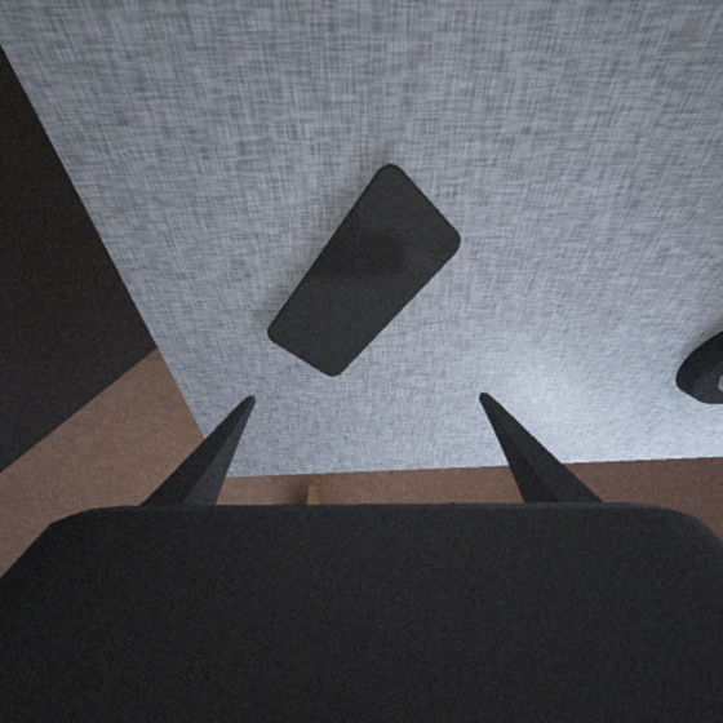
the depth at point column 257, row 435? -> 301 millimeters.
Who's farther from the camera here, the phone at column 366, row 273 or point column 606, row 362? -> Point column 606, row 362.
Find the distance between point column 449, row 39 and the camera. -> 139 millimeters.
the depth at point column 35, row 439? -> 409 millimeters.
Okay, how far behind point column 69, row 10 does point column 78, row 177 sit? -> 36 millimeters.
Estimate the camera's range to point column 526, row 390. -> 276 millimeters.
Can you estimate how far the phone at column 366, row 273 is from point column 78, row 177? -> 194 millimeters.
